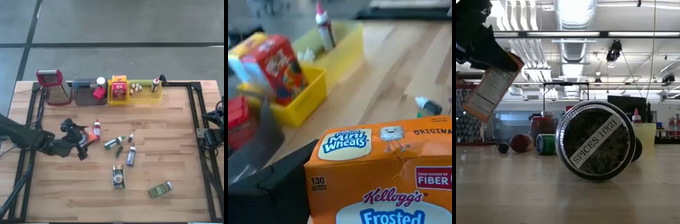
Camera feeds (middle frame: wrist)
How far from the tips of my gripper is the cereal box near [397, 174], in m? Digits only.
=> 0.034
